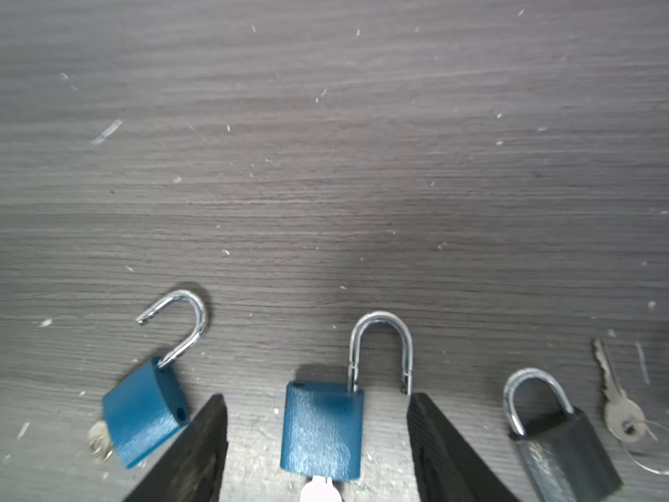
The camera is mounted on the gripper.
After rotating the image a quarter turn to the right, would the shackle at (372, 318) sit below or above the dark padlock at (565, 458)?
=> above
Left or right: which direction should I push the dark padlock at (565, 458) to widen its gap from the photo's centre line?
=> right
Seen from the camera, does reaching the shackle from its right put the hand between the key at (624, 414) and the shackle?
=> yes
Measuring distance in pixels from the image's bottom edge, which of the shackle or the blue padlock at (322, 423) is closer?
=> the blue padlock
